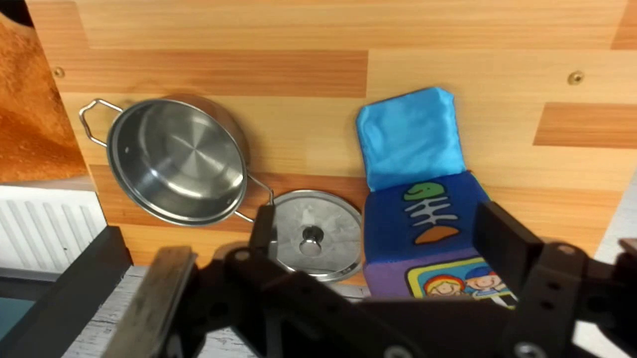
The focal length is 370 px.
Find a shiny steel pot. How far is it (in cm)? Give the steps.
Pixel: (177, 154)
Opposite edges: (124, 191), (233, 120)
Size in pixels = sqrt((233 - 124)^2 + (191 - 120)^2) = 130 px
Physical size ≈ 10.2 cm
Depth = focal length * physical size / size in pixels = 370 * 10.2 / 130 = 29.0 cm
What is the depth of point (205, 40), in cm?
25.2
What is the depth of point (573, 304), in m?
0.085
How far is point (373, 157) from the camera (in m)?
0.265
